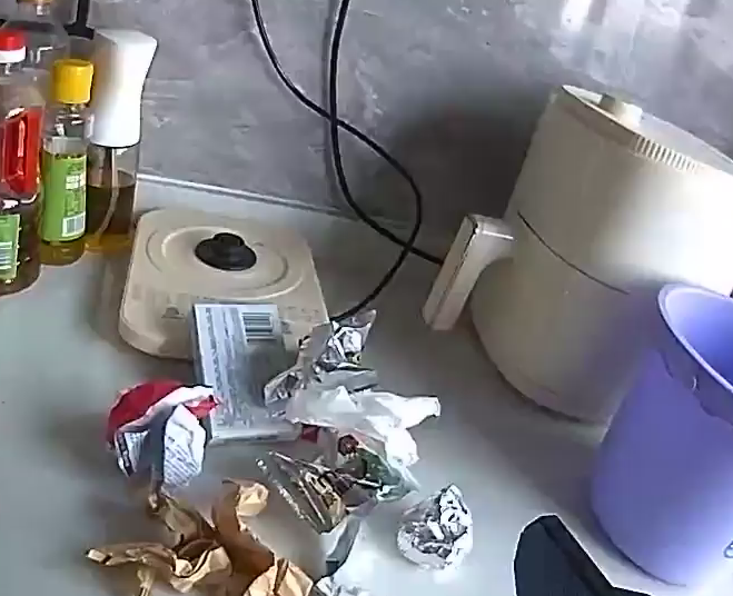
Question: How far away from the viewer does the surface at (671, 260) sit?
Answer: 51.9cm or so.

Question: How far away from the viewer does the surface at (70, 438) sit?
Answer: 41.0cm or so.

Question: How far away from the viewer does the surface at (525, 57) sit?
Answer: 66.7cm or so.

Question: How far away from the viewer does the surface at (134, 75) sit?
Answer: 55.1cm or so.

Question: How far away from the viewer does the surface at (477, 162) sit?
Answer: 72.1cm or so.

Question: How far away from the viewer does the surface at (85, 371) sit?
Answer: 47.1cm or so.

